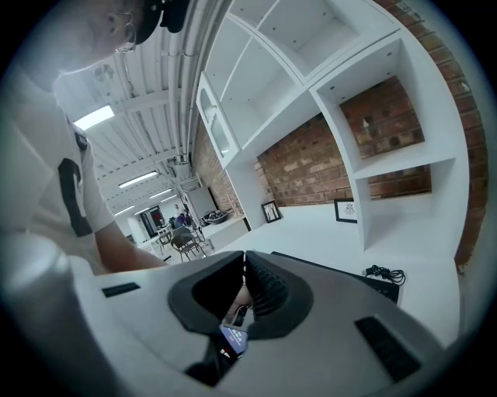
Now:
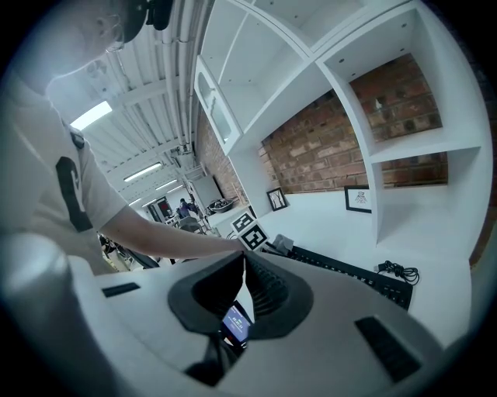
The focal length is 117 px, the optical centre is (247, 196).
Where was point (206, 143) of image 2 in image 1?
[203, 155]
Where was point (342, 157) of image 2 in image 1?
[332, 172]
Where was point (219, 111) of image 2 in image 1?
[219, 127]
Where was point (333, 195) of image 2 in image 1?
[324, 207]
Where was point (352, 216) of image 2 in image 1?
[342, 226]
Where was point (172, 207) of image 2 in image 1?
[165, 217]
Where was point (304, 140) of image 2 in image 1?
[297, 157]
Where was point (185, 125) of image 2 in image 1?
[183, 136]
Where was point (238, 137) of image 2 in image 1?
[236, 153]
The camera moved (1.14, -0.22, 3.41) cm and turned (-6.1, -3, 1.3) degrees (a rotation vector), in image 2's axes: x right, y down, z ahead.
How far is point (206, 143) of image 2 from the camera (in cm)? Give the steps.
Match in image 1: (203, 155)
Lens distortion: small
Corrected for the turn = (203, 155) rotated by (6.1, 3, -1.3) degrees = (207, 142)
Disparity in x = 207 - 206 = 1 px, too small to triangulate
Estimated depth ≈ 225.3 cm
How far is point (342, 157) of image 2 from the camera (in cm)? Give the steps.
Match in image 1: (332, 172)
Lens distortion: too large to triangulate
Estimated depth ≈ 45.2 cm
